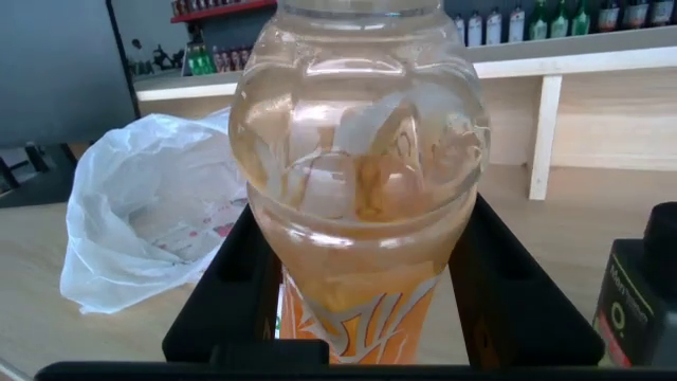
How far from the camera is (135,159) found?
1.765ft

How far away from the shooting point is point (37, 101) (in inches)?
29.31

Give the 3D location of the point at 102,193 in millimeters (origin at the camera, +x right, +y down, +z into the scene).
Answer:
(-345, 5, 510)

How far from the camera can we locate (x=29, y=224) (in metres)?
0.631

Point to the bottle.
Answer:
[360,191]

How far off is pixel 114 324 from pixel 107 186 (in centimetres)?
24.8

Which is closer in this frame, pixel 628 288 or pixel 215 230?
pixel 628 288

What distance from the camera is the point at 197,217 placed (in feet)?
1.723

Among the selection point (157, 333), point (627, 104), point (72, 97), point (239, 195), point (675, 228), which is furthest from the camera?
point (72, 97)

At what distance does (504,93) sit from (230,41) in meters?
2.281

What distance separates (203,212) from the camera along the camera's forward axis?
53.7 centimetres

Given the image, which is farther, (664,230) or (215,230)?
(215,230)

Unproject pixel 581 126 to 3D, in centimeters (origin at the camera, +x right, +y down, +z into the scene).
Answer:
(32.5, -8.4, 45.6)

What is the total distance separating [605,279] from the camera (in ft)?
0.747

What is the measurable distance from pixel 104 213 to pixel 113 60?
1.087 ft

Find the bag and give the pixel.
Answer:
(148, 221)

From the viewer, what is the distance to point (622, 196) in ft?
1.307

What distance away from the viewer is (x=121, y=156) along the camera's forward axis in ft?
1.717

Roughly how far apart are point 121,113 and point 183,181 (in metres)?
0.244
